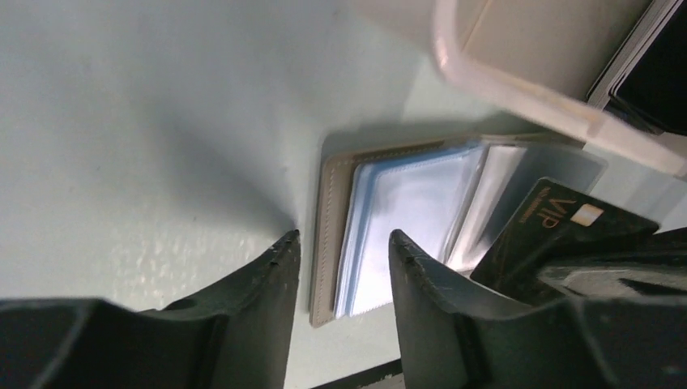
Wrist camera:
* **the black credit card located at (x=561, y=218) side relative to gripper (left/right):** right
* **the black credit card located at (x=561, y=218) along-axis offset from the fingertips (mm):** 20
